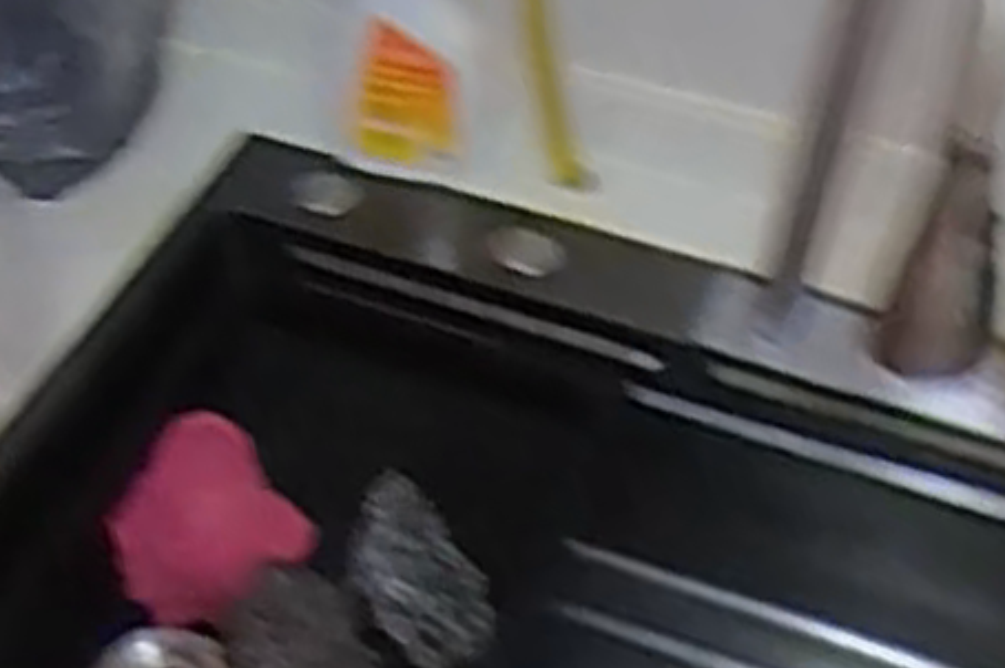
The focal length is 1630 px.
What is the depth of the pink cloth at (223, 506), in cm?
94.8
